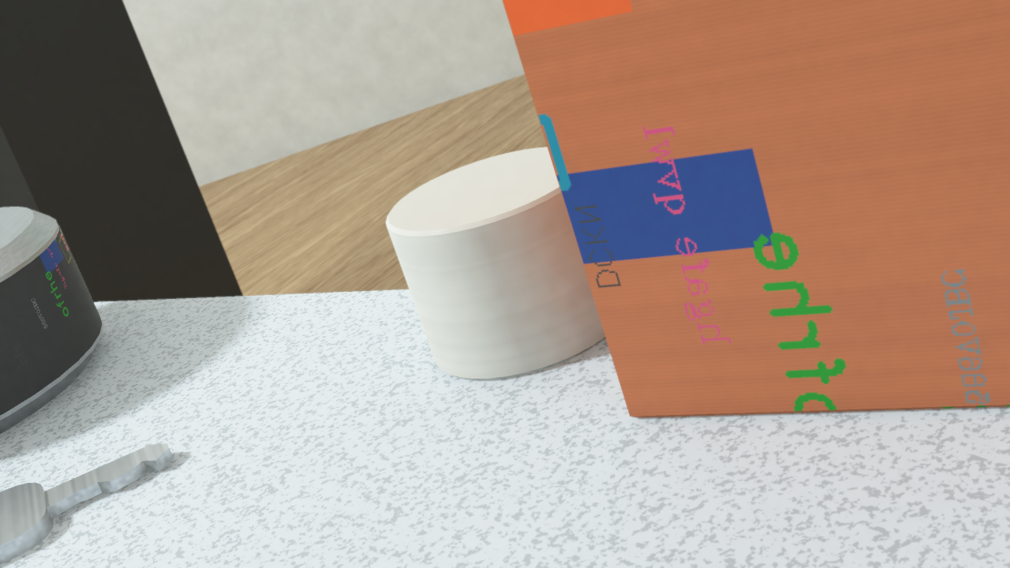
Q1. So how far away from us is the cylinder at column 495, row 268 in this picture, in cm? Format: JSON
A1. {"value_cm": 23.0}

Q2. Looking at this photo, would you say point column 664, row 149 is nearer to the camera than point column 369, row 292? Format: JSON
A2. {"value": true}

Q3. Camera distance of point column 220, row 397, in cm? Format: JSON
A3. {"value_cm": 27.2}

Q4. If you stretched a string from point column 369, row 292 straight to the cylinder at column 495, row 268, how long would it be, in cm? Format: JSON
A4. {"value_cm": 7.8}

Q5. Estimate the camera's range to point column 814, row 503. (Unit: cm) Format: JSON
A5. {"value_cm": 17.5}

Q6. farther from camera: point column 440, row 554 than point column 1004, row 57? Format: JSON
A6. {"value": true}

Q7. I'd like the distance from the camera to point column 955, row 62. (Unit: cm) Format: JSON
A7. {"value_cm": 16.3}

